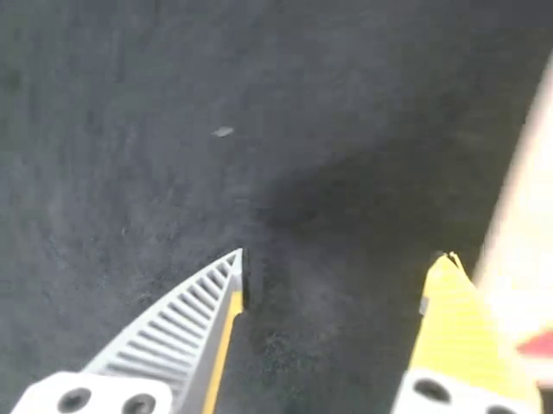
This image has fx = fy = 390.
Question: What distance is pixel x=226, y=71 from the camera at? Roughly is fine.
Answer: 12 cm or so.

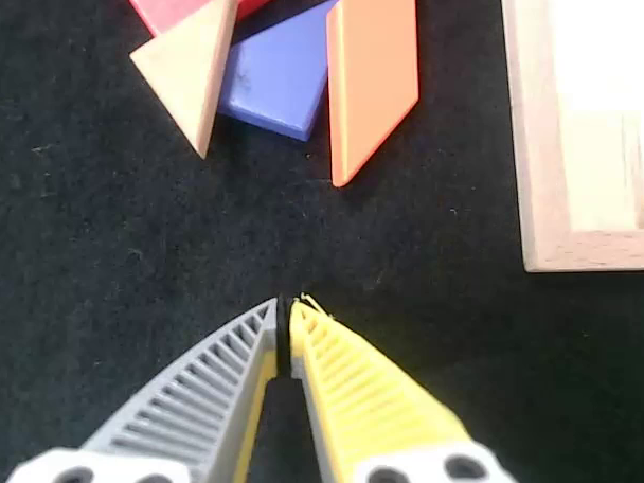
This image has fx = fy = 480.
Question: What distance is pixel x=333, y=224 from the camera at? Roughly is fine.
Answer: 14 cm or so.

